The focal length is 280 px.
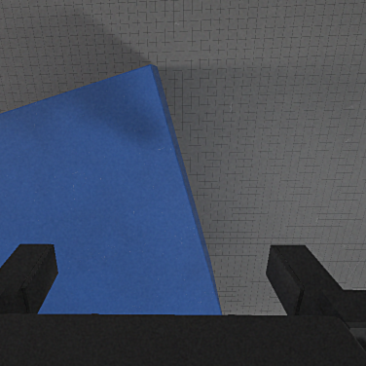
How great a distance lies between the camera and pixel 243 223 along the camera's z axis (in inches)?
13.05

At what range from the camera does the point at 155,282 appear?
0.240m

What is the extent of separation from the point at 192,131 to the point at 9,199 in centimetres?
18.0

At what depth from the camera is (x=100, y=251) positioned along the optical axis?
0.743ft

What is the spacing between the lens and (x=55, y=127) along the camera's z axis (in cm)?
18.7

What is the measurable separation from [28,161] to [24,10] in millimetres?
150

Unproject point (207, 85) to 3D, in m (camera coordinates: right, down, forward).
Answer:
(0.024, -0.094, 0.273)

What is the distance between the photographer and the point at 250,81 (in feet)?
0.898

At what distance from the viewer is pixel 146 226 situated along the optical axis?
0.719 feet

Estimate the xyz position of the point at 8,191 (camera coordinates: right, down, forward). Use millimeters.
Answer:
(-135, 6, 203)

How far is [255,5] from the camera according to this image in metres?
0.251

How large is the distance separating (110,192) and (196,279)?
4.20 inches

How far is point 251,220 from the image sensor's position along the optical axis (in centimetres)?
33.1

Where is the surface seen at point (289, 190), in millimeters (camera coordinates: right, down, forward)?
(116, 8, 318)

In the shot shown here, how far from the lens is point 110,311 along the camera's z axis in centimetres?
25.1

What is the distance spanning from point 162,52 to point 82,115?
0.117m
